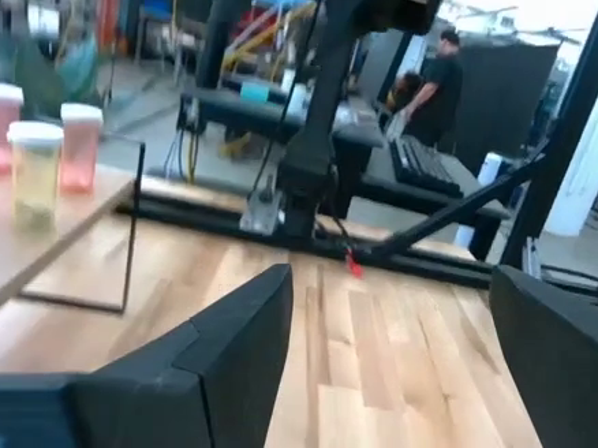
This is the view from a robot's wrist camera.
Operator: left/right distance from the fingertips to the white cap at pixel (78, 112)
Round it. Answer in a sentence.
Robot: The arm's lateral step to align the jaws with the white cap at pixel (78, 112) is 21 centimetres to the left.
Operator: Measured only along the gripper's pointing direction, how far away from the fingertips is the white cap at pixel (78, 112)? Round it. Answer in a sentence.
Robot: Moving straight along its axis, the tool tip reaches the level of the white cap at pixel (78, 112) after 23 centimetres.
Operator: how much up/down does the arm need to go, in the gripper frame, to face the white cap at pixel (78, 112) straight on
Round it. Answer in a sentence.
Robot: In the eye-in-hand camera, the up/down gap between the gripper's aim and the white cap at pixel (78, 112) is 1 centimetre up.
